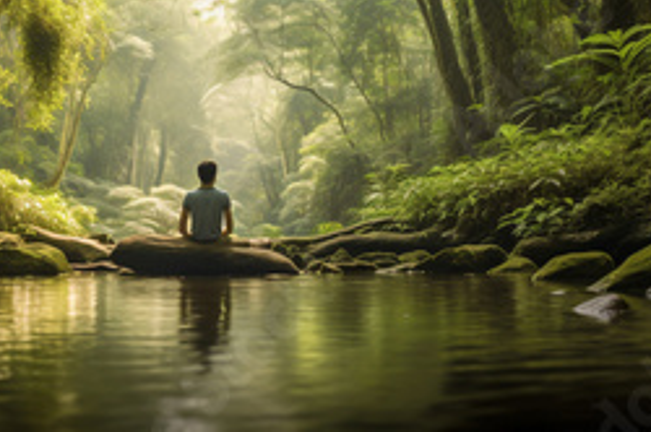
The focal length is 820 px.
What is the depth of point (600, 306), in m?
4.285
